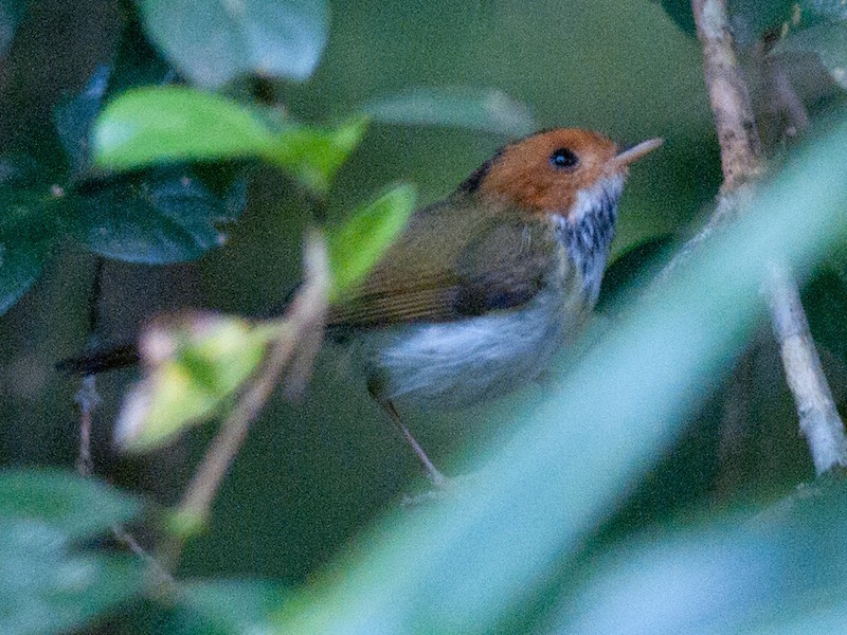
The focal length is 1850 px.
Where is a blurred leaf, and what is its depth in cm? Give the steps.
Pixel: (217, 135)
Opposite edges: (98, 123), (353, 148)
Span in pixels = √((353 − 98)² + (148 − 123)²) = 256 px
True span ≈ 3.9 cm
Distance = focal length × true span / span in pixels = 1850 × 3.9 / 256 = 28.2 cm
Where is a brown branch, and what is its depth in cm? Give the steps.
Pixel: (260, 387)
Opposite edges: (168, 559), (324, 245)
Span in pixels = √((324 − 168)² + (559 − 245)²) = 351 px
True span ≈ 5.6 cm
Distance = focal length × true span / span in pixels = 1850 × 5.6 / 351 = 29.5 cm
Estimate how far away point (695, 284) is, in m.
0.276
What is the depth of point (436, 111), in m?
0.317
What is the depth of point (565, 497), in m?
0.272
